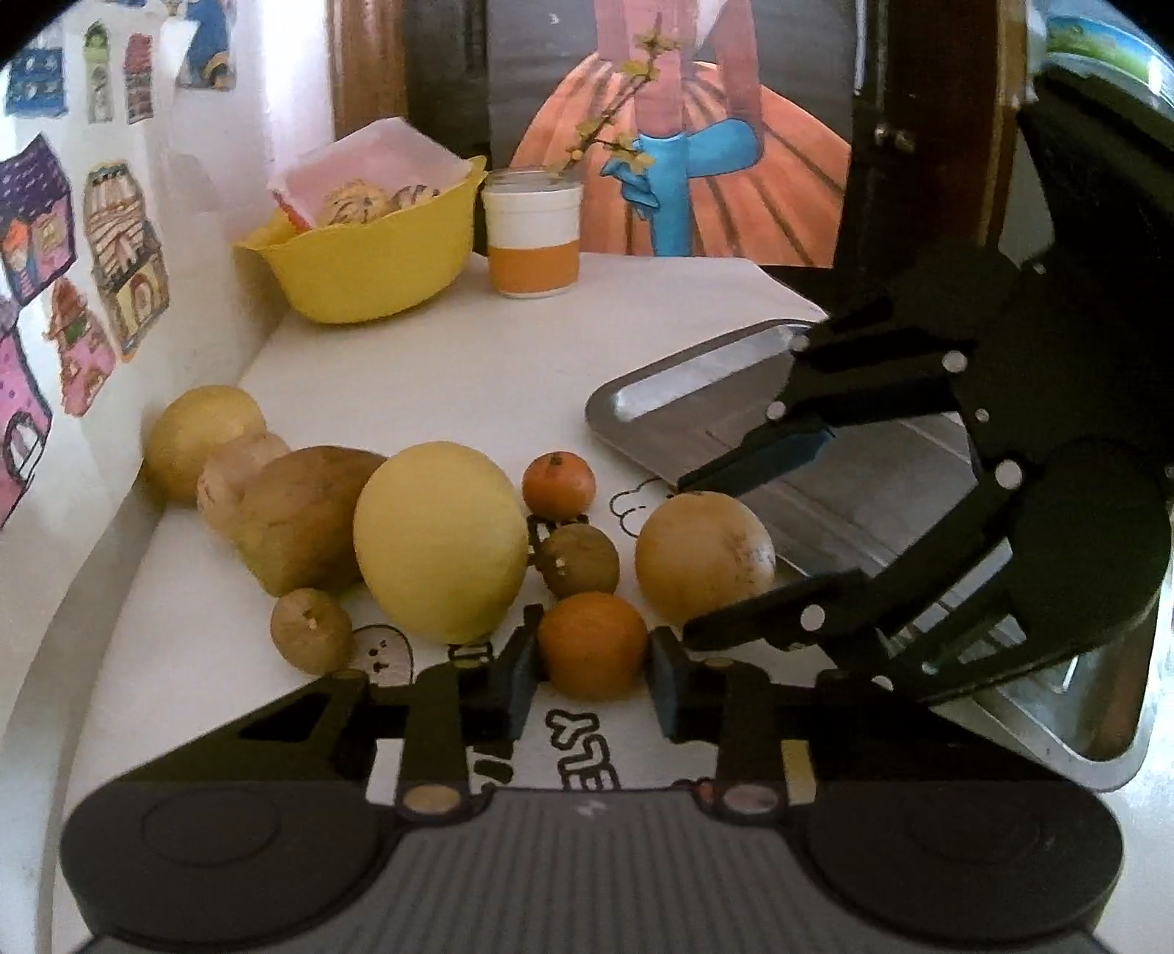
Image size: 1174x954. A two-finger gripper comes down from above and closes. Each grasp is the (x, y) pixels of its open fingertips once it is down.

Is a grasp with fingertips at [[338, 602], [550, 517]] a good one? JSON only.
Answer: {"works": true}

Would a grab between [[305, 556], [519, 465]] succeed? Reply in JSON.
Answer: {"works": false, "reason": "slips"}

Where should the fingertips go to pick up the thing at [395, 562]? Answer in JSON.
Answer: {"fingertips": [[333, 588], [560, 530]]}

